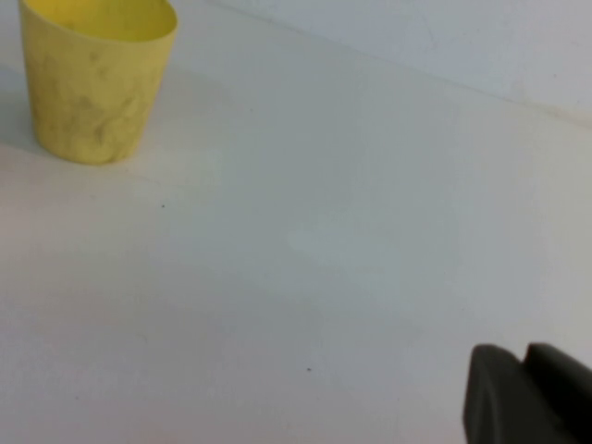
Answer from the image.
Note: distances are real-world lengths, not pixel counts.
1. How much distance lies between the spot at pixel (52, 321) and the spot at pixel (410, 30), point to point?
427 mm
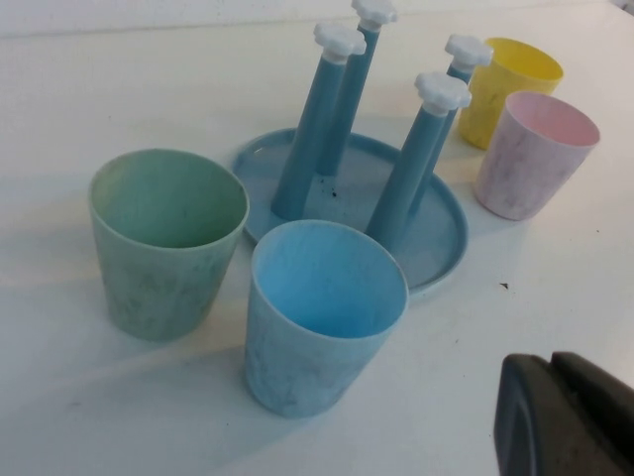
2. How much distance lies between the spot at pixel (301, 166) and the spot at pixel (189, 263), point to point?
151 mm
